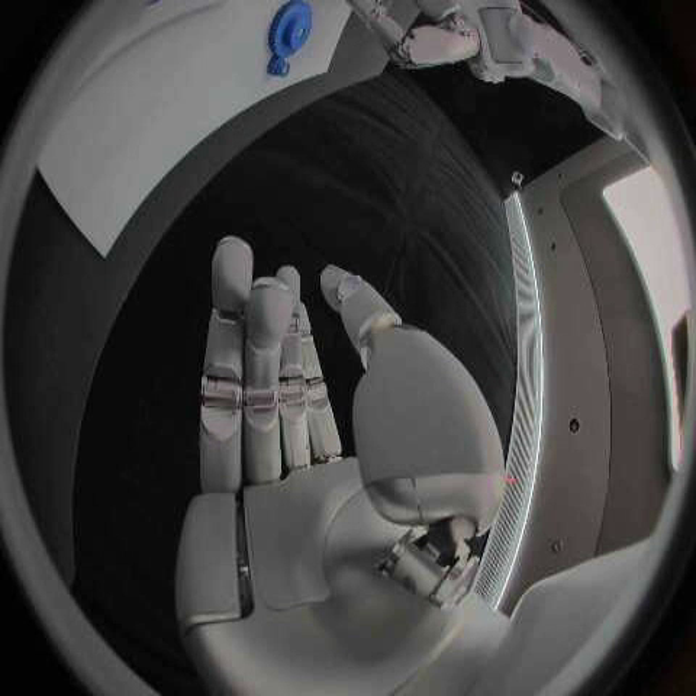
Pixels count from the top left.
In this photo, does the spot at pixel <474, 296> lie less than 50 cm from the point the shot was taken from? No
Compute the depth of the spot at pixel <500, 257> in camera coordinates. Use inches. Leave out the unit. 54.6
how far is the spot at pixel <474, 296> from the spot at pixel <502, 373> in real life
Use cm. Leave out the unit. 50.9
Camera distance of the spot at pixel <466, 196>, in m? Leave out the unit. 1.238
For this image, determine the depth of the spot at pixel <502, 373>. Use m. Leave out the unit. 1.097
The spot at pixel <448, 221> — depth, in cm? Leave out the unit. 102.5
